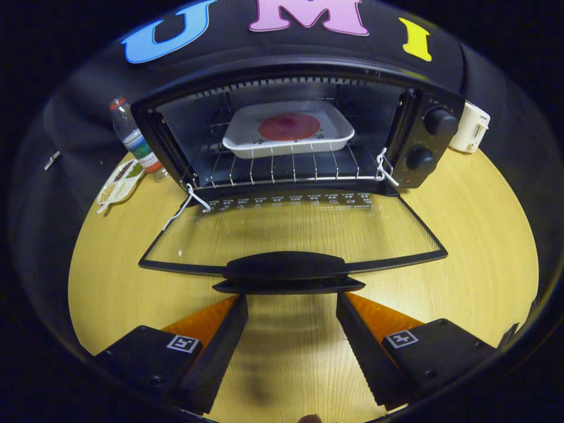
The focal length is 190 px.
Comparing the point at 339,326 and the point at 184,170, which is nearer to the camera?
the point at 339,326

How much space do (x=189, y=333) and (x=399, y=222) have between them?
25.7cm

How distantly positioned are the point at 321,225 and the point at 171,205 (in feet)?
0.808

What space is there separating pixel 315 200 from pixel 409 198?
0.479ft

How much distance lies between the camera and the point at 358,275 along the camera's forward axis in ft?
0.588

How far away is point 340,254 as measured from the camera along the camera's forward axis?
198 mm

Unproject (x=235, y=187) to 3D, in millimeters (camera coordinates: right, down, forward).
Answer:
(-58, -35, 230)

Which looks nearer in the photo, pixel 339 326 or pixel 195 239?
pixel 339 326

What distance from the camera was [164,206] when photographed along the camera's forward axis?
11.21 inches

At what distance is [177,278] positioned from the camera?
19.6 centimetres

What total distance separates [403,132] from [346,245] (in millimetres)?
160

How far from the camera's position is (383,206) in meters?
0.233

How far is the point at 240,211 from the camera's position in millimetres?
253

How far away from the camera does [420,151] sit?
0.526 ft

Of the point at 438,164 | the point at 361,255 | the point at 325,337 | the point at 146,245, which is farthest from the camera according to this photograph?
the point at 438,164

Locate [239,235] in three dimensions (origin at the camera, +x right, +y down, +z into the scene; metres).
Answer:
(-0.053, 0.033, 0.229)

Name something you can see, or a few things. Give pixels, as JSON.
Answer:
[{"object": "bottle", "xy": [134, 138]}, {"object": "door handle", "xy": [286, 271]}, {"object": "cup", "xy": [470, 134]}, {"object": "toaster oven", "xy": [298, 129]}, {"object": "table", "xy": [474, 235]}]

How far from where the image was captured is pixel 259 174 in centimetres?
21.7
